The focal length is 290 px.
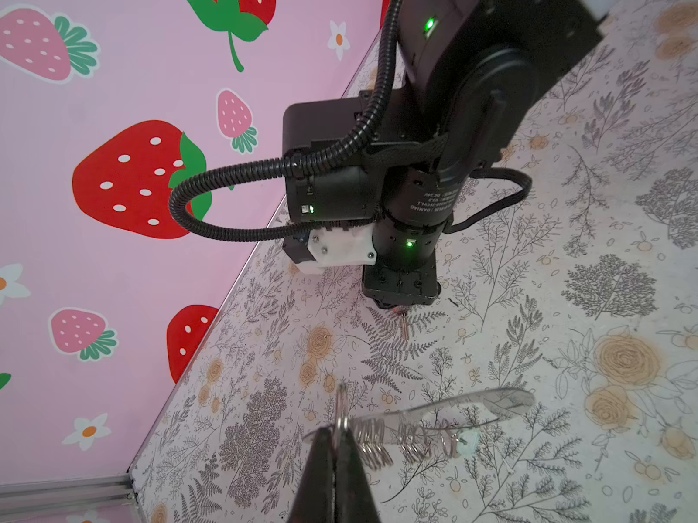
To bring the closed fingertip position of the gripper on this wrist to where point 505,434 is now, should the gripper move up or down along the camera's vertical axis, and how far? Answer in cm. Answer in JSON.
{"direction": "down", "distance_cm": 9.2}

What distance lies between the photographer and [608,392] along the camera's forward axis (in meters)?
0.246

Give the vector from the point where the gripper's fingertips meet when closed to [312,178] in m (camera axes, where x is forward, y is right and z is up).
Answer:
(0.089, -0.018, 0.102)

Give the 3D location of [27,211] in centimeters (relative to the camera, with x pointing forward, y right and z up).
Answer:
(36.0, -41.6, 6.2)

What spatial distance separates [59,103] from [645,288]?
2.169ft

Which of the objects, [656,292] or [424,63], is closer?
[424,63]

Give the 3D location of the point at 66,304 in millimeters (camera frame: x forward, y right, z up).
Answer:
(408, -417, -59)

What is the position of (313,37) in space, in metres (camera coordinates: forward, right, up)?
(0.584, -0.072, 0.407)

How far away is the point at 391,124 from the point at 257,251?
0.446 m

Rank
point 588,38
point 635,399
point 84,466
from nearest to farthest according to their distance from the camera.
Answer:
point 588,38 < point 635,399 < point 84,466

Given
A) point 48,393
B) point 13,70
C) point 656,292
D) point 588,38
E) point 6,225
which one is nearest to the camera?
point 588,38

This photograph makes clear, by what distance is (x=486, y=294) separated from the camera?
325 millimetres

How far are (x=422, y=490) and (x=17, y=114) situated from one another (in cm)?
60.0

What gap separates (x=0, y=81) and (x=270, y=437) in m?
0.511

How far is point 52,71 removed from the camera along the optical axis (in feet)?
1.146

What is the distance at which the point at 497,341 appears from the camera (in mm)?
301

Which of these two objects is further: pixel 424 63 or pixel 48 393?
pixel 48 393

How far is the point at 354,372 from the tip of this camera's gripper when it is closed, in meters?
0.282

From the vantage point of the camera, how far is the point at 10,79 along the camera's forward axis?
32.7 centimetres

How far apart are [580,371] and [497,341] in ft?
0.217

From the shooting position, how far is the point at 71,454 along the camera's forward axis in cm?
45.2

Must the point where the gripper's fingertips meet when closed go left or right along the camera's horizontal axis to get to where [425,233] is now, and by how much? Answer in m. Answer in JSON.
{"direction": "right", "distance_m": 0.064}

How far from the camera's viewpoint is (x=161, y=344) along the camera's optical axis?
52.0cm

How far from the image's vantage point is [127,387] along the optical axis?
0.493 m

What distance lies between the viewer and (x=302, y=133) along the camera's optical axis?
0.567 feet

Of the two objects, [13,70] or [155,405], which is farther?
[155,405]

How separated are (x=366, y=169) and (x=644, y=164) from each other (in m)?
0.303
